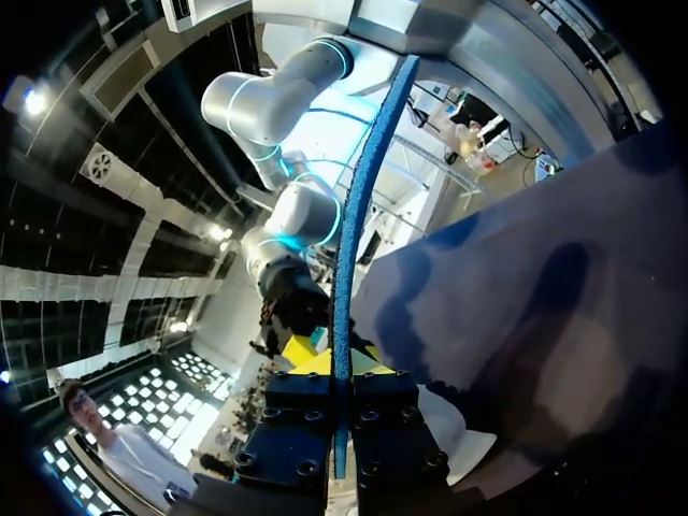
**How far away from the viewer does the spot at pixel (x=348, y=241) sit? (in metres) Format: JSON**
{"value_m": 0.077}

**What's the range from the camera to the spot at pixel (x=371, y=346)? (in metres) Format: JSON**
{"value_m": 0.275}

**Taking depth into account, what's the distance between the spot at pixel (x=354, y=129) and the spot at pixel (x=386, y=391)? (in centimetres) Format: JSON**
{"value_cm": 212.0}

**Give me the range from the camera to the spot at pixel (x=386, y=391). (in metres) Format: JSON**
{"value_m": 0.071}

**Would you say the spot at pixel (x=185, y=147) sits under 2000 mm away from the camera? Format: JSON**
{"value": false}

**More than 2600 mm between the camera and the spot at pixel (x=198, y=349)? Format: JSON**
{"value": true}

